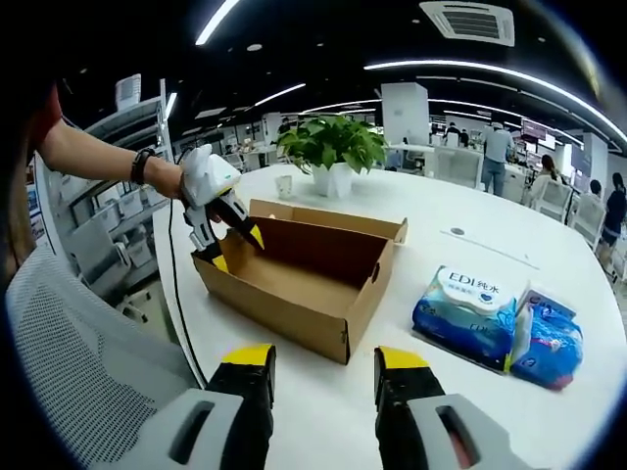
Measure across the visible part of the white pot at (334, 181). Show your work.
Physical size ≈ 14.3 cm
Opposite edges: (314, 184), (352, 178)
Apparent size = √((352 - 314)² + (184 - 178)²) = 38 px
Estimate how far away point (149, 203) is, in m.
1.488
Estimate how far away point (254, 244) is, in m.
0.353
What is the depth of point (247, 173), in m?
1.557
